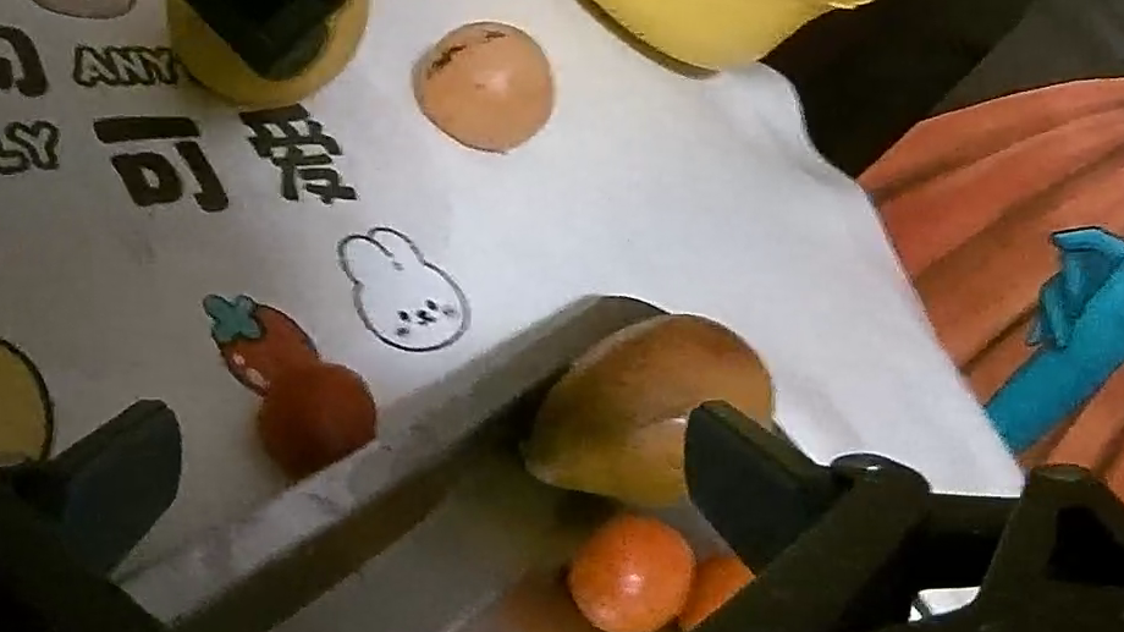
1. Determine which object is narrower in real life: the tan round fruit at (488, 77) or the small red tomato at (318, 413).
small red tomato
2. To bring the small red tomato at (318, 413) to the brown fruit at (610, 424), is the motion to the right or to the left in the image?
right
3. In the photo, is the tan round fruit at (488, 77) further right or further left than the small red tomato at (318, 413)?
right
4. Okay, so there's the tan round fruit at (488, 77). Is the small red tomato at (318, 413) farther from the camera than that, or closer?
closer
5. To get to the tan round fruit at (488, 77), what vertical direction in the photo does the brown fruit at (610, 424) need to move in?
up
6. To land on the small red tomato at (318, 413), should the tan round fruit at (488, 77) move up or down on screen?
down
